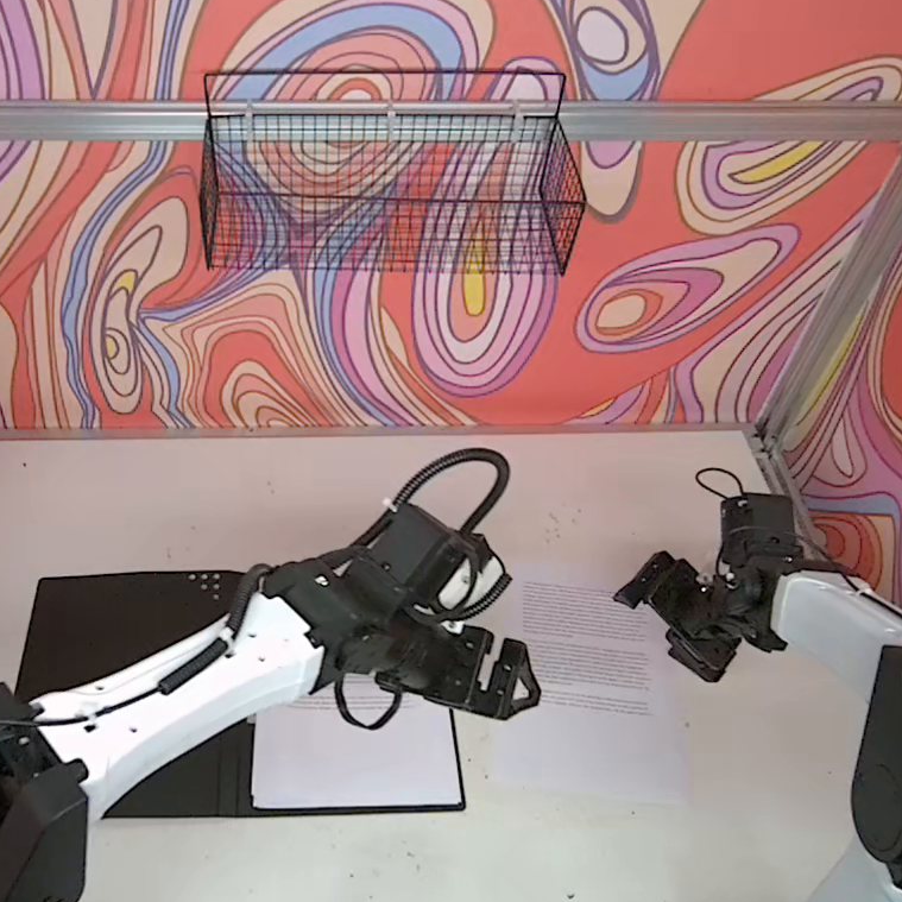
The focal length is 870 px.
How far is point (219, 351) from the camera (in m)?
1.179
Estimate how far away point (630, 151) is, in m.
0.984
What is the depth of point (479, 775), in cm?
91.8
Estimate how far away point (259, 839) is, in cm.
87.9
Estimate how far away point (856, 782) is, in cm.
54.4
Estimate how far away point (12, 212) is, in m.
1.017
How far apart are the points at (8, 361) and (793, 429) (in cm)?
110.7
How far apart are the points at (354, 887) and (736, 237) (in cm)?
87.4
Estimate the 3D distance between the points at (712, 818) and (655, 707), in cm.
13.0
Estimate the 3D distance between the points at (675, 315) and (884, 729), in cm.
75.4
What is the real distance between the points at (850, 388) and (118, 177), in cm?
94.8
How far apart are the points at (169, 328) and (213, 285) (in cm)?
9.1
